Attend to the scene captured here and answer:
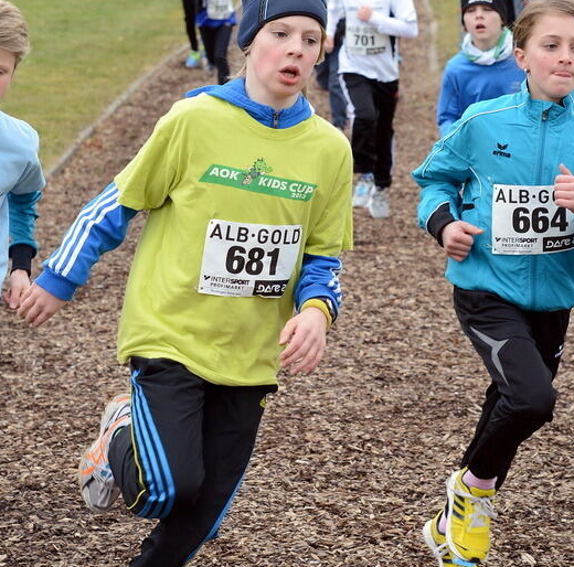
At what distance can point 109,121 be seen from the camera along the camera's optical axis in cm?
1443

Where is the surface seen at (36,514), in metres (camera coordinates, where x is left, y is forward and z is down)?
(0.94, 5.15, 0.87)

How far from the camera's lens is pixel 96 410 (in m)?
6.41

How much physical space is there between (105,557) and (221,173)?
1.63m

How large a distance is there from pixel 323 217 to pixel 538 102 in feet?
3.23

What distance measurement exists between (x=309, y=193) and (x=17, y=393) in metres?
3.10

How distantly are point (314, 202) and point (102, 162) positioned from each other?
28.5 ft

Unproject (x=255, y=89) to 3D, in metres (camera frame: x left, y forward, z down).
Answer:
(0.09, 3.91, -0.55)

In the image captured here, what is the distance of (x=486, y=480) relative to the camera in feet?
15.4

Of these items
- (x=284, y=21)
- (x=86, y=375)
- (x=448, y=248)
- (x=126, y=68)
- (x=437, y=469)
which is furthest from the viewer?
(x=126, y=68)

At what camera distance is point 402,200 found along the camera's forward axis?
11.3 meters

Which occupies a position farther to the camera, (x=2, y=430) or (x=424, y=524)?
(x=2, y=430)

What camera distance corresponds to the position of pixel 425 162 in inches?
191

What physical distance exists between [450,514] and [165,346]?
4.55 ft

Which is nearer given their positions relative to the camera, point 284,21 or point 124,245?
point 284,21

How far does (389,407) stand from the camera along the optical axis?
21.4ft

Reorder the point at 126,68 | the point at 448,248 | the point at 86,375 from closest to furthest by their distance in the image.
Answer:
the point at 448,248 < the point at 86,375 < the point at 126,68

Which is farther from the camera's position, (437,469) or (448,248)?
(437,469)

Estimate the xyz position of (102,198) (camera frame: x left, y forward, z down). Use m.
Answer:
(0.54, 3.96, -0.25)

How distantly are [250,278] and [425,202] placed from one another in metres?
1.05

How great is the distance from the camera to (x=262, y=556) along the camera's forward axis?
191 inches

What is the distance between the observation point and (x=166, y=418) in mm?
3789

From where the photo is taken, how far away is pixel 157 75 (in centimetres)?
1789
